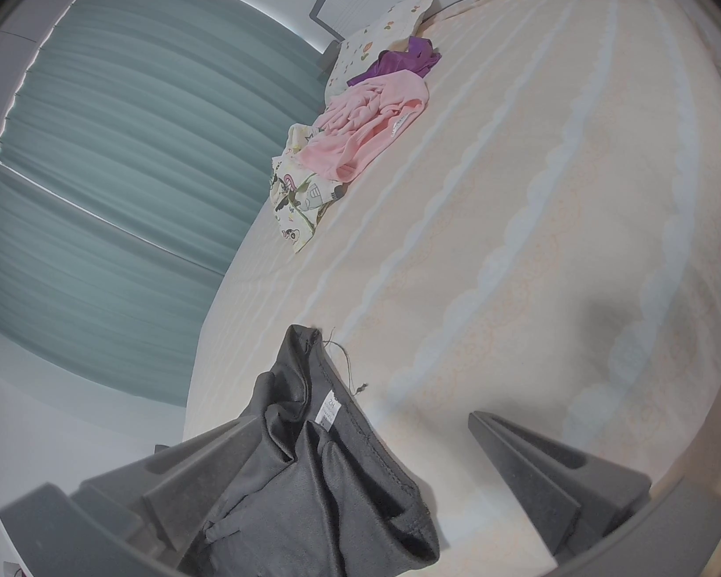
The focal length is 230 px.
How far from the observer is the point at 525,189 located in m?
0.115

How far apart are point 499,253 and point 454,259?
0.028 meters

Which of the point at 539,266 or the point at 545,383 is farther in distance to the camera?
the point at 539,266

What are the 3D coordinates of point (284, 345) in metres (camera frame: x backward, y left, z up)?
(-0.212, 0.074, -0.055)

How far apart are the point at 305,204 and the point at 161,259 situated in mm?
1668

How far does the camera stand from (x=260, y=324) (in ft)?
1.178

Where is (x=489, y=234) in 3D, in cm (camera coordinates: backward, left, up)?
(-12.4, -7.6, 3.3)

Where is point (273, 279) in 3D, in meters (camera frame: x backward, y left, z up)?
(-0.397, 0.156, 0.017)

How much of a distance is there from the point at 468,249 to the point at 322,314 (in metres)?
0.147

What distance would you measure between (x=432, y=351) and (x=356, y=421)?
6.9 centimetres

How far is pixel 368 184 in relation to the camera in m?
0.273

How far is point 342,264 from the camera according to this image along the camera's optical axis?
0.770 feet

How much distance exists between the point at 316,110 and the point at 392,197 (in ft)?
5.436

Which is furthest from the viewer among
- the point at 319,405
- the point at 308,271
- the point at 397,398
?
the point at 308,271

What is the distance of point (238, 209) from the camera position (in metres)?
1.445

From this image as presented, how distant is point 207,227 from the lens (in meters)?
1.393

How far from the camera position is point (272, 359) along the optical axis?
0.272 m

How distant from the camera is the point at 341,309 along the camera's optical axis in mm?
203

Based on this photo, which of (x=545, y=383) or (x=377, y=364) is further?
(x=377, y=364)

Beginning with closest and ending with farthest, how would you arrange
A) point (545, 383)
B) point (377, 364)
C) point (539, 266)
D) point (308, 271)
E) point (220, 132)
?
1. point (545, 383)
2. point (539, 266)
3. point (377, 364)
4. point (308, 271)
5. point (220, 132)

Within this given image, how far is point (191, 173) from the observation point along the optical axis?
1196 mm

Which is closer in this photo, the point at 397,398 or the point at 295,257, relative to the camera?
the point at 397,398

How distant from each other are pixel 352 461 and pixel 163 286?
1962 millimetres
